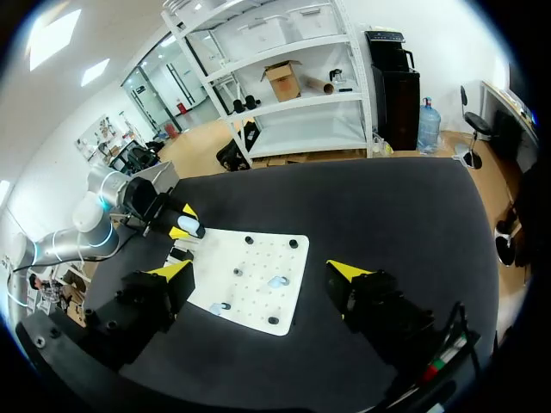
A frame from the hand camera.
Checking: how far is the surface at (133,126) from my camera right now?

3.391 m

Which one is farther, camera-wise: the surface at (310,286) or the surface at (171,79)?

the surface at (171,79)

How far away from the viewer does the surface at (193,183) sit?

0.545 m

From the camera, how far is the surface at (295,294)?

0.229 m

